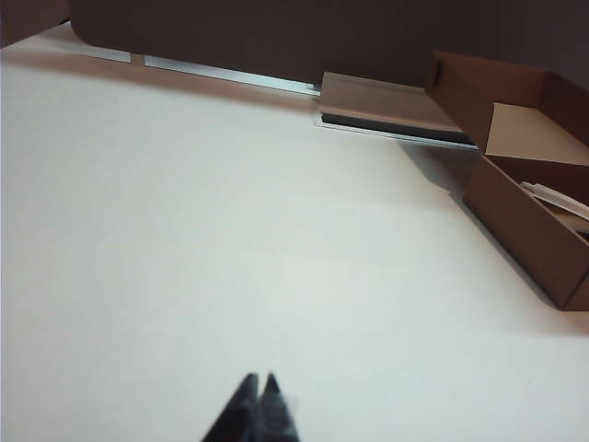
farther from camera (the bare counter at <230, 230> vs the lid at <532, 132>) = The lid
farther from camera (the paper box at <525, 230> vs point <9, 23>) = Point <9, 23>
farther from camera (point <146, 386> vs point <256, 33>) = Point <256, 33>
